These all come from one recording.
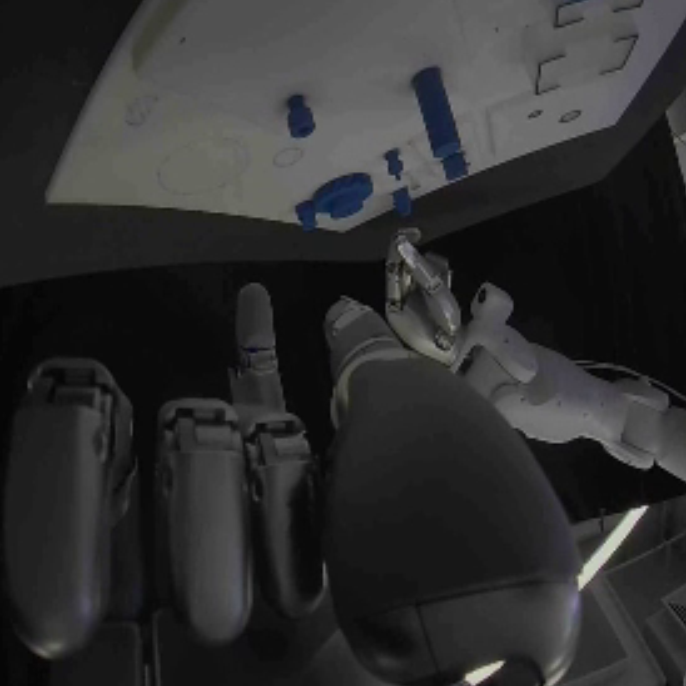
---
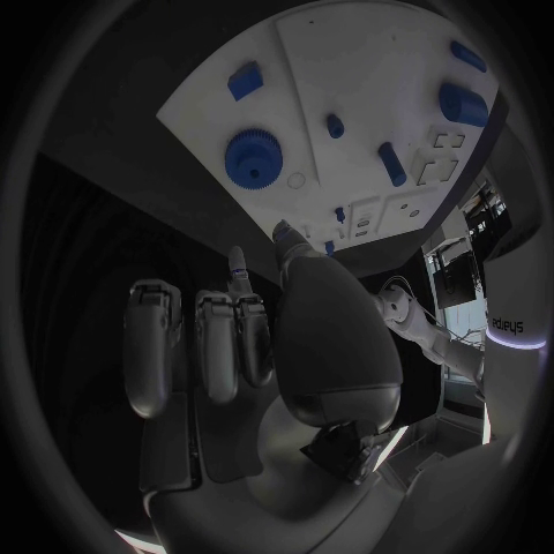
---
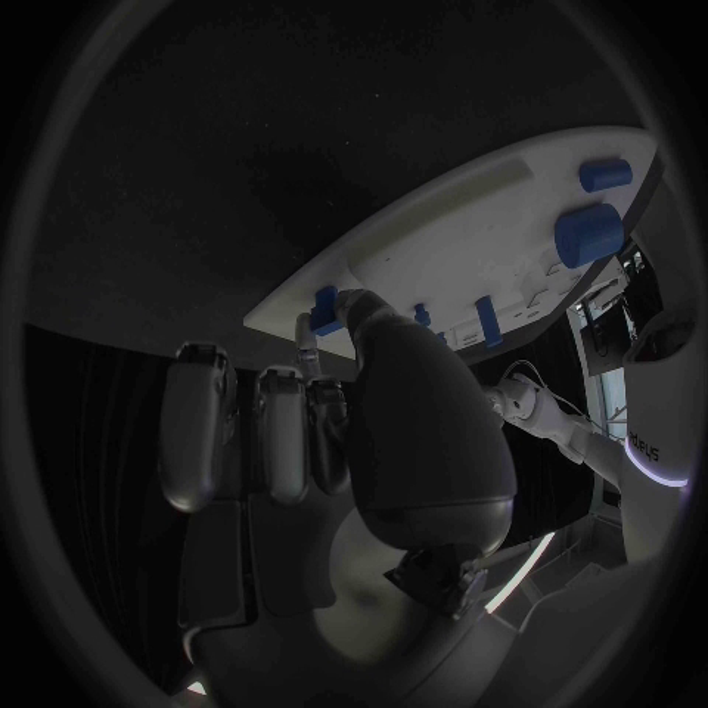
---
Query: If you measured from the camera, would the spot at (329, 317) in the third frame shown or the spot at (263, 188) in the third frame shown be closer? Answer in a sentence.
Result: That's the spot at (263, 188) in the third frame shown.
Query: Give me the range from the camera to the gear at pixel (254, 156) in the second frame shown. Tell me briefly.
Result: Maybe 5.1 inches.
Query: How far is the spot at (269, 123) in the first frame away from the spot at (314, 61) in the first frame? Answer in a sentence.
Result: My estimate is 1.7 inches.
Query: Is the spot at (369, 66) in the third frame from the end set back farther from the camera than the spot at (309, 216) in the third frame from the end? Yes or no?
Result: no
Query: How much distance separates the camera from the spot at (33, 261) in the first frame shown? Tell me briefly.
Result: Estimated at 8.0 inches.
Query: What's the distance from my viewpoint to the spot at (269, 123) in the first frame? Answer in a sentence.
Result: It's about 6.5 inches away.
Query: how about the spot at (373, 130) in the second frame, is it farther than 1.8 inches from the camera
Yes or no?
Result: yes
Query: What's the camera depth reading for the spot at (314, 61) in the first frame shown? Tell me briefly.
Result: Approximately 5.2 inches.
